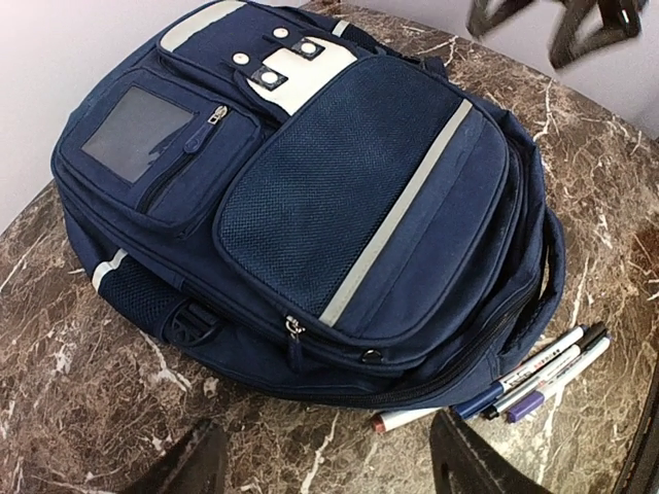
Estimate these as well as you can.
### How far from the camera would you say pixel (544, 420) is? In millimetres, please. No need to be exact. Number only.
214

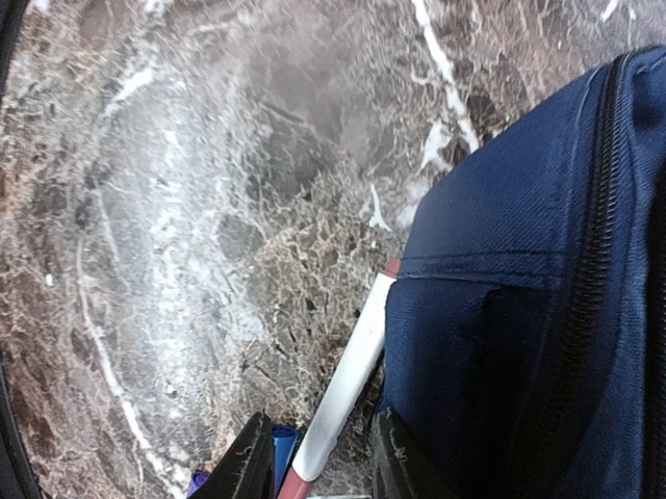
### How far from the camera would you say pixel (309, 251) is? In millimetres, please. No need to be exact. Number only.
127

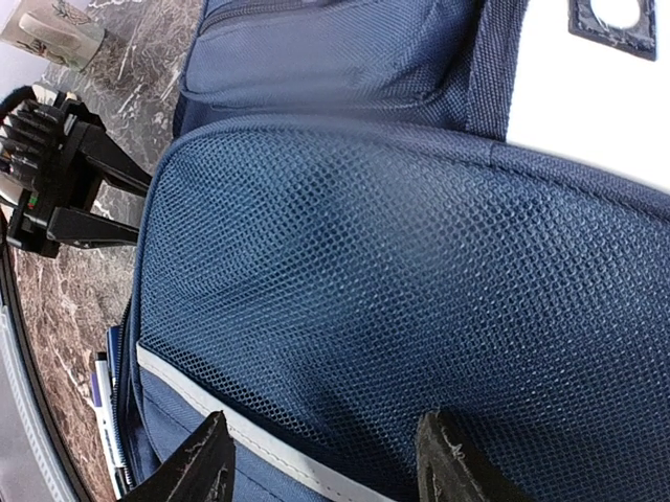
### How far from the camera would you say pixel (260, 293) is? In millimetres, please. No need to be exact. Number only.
109

